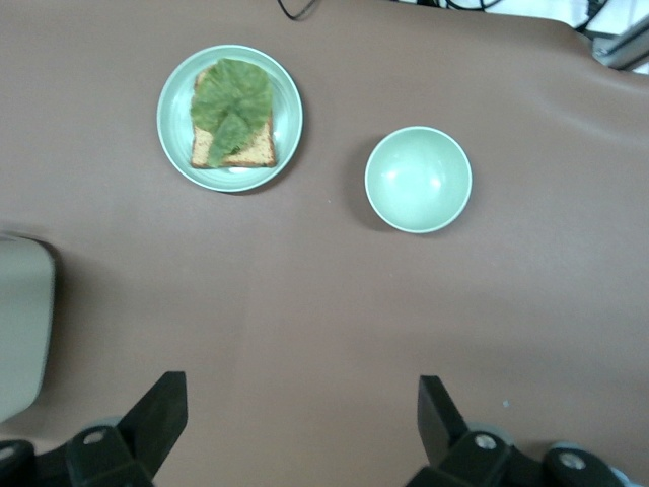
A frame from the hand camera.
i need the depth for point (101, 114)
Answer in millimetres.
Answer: 557 millimetres
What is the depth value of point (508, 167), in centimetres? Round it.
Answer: 55 centimetres
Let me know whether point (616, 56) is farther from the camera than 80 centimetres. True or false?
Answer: false
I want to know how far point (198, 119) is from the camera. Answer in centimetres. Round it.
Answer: 52 centimetres
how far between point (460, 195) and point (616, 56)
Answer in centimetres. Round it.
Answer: 29 centimetres
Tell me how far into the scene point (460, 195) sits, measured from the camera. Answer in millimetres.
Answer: 503 millimetres
